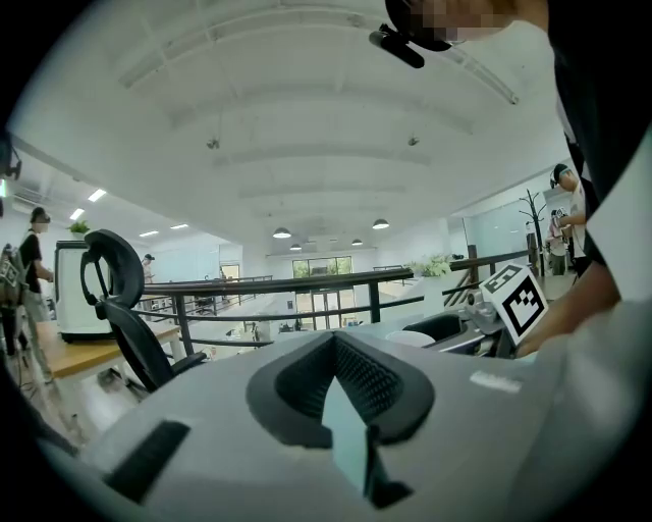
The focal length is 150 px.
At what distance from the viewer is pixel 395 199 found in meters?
5.232

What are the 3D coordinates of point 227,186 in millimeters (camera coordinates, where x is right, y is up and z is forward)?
(-2807, 1978, 3517)

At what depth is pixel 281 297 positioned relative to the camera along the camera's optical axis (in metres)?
7.625

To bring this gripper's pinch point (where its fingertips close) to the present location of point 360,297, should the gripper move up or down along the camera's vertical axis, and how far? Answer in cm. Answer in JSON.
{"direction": "down", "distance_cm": 206.3}

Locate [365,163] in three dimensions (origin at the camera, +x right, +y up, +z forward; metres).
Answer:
(0.879, 2.426, 3.525)

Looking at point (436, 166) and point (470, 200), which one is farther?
point (436, 166)

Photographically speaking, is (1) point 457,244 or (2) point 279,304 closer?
(1) point 457,244

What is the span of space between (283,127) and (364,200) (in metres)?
3.633

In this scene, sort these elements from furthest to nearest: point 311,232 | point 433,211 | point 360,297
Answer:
1. point 360,297
2. point 311,232
3. point 433,211

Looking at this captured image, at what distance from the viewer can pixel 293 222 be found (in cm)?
610.8

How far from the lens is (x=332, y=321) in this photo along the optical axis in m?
7.954

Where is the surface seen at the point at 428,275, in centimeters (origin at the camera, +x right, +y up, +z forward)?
(41.1, -7.3, 58.4)

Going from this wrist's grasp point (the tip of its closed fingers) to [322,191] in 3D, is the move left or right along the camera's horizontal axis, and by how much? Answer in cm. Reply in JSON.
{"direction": "left", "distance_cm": 26.6}

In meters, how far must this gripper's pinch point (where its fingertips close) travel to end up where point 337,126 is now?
3.461

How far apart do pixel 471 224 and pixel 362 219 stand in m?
4.065

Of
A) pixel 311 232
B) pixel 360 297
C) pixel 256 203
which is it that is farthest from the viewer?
pixel 360 297

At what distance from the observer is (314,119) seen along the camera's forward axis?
220.8cm

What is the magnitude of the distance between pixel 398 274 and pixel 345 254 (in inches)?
243.46

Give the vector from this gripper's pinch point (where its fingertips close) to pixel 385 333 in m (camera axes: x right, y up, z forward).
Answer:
(0.238, -0.285, 0.520)

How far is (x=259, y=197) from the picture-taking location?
14.440ft

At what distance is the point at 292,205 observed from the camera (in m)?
5.204

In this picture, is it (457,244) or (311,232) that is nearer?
(457,244)

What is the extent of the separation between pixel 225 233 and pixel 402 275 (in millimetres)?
4480

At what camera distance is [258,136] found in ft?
7.714

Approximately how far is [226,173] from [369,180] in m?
3.947

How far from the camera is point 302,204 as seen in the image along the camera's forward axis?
203.88 inches

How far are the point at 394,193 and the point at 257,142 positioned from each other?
4.361 m
